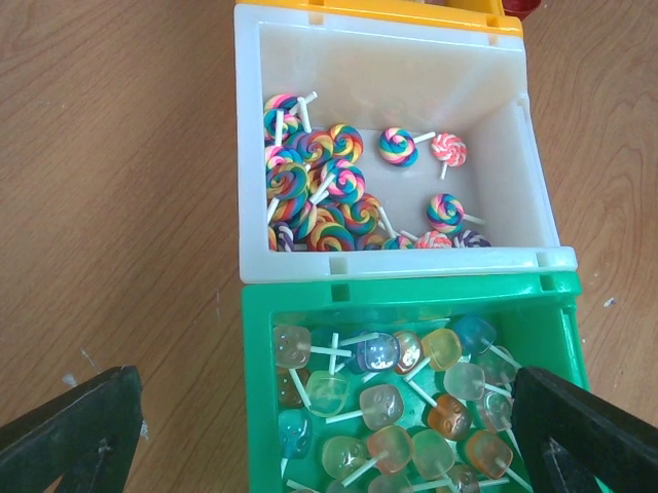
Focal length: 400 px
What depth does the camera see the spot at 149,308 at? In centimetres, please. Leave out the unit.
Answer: 20.3
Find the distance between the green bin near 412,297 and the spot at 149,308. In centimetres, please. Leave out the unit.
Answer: 13.3
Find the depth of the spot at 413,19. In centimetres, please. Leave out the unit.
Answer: 18.7
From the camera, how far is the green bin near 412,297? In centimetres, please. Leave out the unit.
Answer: 15.2
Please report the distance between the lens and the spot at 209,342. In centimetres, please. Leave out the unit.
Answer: 20.5
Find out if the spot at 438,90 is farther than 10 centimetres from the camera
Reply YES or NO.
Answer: YES.
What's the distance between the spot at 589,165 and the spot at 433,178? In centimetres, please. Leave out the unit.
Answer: 13.3
